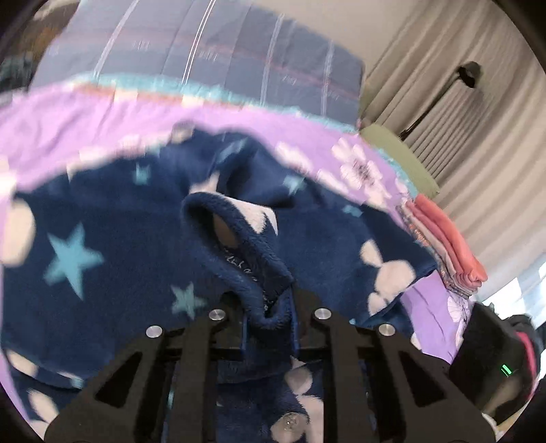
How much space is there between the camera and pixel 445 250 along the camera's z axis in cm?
34.1

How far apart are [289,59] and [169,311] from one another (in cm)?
97.7

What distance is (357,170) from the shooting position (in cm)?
56.8

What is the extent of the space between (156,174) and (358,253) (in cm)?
22.9

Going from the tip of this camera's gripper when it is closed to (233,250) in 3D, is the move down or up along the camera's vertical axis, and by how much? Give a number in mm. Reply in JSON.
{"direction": "up", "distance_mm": 20}

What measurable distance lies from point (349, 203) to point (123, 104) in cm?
54.9

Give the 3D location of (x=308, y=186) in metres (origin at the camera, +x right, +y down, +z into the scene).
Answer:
(0.051, -0.047, 0.276)

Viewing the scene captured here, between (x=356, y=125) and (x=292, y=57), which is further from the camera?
(x=356, y=125)

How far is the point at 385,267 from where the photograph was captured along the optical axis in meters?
0.204

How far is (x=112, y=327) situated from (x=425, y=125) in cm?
141.0

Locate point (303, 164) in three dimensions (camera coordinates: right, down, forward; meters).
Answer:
(0.065, -0.113, 0.400)

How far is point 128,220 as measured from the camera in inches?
5.86

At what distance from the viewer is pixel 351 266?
0.652 ft

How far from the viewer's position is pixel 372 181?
58.1cm

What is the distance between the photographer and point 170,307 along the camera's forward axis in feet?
0.423

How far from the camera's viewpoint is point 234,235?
3.95 inches

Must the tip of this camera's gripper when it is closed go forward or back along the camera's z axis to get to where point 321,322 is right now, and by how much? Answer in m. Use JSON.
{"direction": "back", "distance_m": 0.059}

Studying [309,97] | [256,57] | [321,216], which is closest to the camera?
[321,216]

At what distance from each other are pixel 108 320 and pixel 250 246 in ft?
0.384

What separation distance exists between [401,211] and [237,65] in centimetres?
74.5

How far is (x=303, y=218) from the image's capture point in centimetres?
23.2

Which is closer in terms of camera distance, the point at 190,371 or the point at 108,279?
the point at 190,371

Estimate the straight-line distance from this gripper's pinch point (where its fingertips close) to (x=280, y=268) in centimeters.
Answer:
3.5

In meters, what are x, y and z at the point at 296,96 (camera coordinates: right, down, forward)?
(0.110, -0.536, 0.782)

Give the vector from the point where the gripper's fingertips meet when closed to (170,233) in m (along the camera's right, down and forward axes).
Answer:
(-0.083, -0.025, 0.030)

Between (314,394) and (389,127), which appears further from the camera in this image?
(389,127)

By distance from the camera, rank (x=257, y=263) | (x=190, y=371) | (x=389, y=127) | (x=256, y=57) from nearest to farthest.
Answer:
(x=190, y=371)
(x=257, y=263)
(x=256, y=57)
(x=389, y=127)
